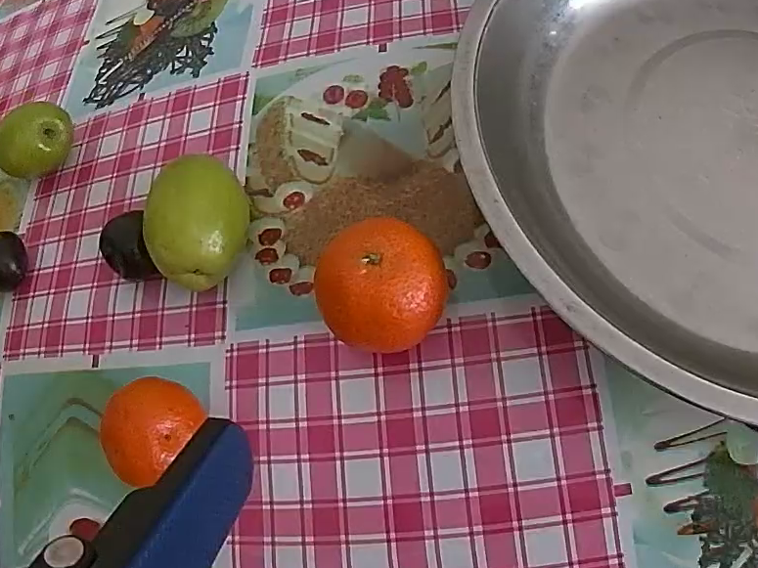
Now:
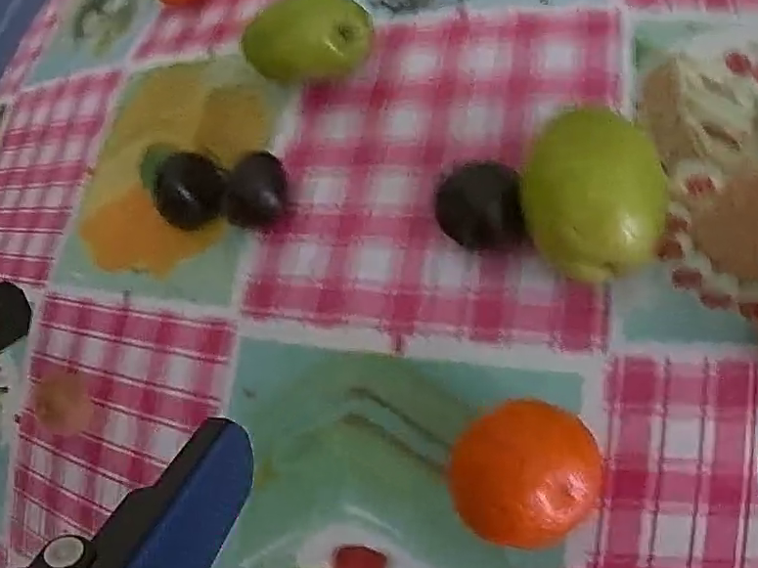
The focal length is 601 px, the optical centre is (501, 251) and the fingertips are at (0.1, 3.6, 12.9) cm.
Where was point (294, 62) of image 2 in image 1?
[20, 161]
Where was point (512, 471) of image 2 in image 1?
[130, 427]
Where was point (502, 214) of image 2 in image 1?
[139, 248]
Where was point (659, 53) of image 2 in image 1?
[272, 100]
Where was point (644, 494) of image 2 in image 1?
[259, 449]
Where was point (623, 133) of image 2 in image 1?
[202, 169]
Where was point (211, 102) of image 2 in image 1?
out of view
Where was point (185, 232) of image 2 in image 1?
out of view
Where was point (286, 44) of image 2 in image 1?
[13, 148]
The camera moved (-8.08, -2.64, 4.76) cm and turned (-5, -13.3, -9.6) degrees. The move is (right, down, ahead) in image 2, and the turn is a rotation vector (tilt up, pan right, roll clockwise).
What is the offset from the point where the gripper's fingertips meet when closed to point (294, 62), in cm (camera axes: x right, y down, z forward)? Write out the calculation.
In image 1: (20, 161)
Lens distortion: too large to triangulate
Depth ≈ 19.7 cm
Right of the camera ≈ -7.3 cm
Down from the camera ≈ -6.7 cm
Offset = (right, down, depth) − fingertips = (-7.3, -6.7, 19.7) − (0.1, 3.6, 12.9) = (-7.4, -10.3, 6.8) cm
Would closing now pinch that exact spot? no
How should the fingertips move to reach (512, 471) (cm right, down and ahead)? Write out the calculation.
In image 1: (130, 427)
Lens distortion: too large to triangulate
Depth ≈ 12.6 cm
Right of the camera ≈ 0.2 cm
Down from the camera ≈ 4.8 cm
Offset = (right, down, depth) − fingertips = (0.2, 4.8, 12.6) − (0.1, 3.6, 12.9) = (0.1, 1.2, -0.3) cm
Would closing now pinch that exact spot? maybe
